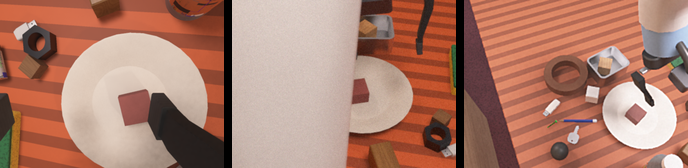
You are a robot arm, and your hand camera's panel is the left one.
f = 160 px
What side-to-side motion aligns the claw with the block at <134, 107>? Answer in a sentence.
The horizontal offset in the image from the tool tip to the block at <134, 107> is 54 millimeters to the right.
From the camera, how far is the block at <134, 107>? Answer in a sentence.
The block at <134, 107> has a depth from the camera of 188 millimeters.
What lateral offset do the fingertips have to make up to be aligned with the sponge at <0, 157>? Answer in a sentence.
Relative to the jaws, the side-to-side position of the sponge at <0, 157> is 127 millimeters to the left.
